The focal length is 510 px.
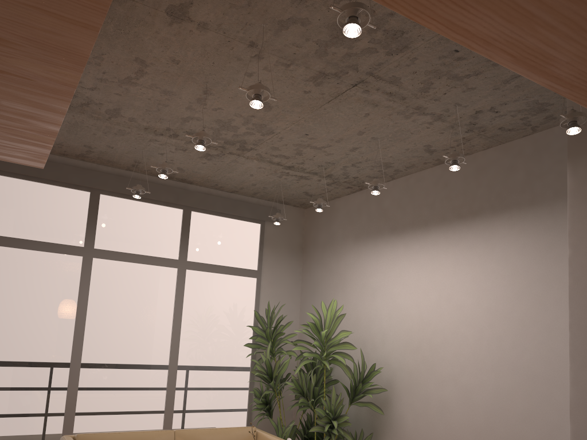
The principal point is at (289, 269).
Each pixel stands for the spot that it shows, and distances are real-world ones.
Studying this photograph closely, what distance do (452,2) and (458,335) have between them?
10.6 ft

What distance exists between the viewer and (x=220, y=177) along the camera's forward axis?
220 inches

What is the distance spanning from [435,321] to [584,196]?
6.52 ft

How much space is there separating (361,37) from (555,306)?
232cm

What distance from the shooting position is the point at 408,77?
3.22m

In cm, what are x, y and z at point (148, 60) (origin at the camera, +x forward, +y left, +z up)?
(322, 90, 133)

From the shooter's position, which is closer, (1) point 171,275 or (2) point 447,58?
(2) point 447,58

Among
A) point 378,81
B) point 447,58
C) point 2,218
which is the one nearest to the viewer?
point 447,58

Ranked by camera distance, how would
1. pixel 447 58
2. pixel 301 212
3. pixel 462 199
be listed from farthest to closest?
pixel 301 212 → pixel 462 199 → pixel 447 58

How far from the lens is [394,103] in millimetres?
3594

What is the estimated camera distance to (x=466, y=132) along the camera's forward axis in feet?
13.1

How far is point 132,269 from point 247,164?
1.72 meters

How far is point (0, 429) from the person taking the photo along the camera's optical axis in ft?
15.6

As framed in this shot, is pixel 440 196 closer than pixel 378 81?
No

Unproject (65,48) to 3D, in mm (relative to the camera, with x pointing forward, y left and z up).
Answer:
(1684, 746, 733)

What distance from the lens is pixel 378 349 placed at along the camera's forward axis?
519 centimetres

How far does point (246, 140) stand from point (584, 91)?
288 centimetres

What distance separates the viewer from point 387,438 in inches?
194

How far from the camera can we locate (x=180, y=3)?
264 cm

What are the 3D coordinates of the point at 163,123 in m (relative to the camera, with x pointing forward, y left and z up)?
(4.21, 1.05, 1.21)

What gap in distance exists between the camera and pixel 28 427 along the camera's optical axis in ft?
16.0

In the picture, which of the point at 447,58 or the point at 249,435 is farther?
the point at 249,435

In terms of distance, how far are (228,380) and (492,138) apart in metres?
3.85
